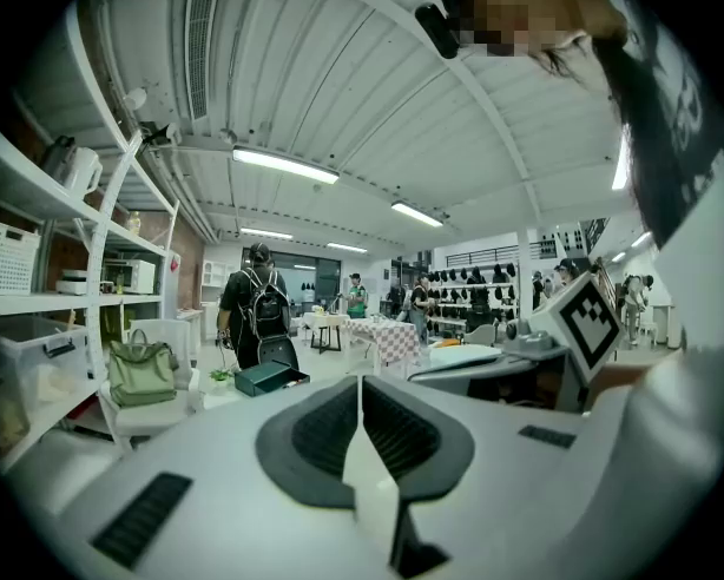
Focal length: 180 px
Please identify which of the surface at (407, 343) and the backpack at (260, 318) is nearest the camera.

the backpack at (260, 318)

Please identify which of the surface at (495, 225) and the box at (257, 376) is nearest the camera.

the box at (257, 376)

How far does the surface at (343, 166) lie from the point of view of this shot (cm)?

207.6 cm

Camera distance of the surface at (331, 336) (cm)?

376.1 cm

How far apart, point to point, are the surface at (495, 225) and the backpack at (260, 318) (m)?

4.526 m

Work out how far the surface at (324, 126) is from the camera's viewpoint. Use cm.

145.8 cm

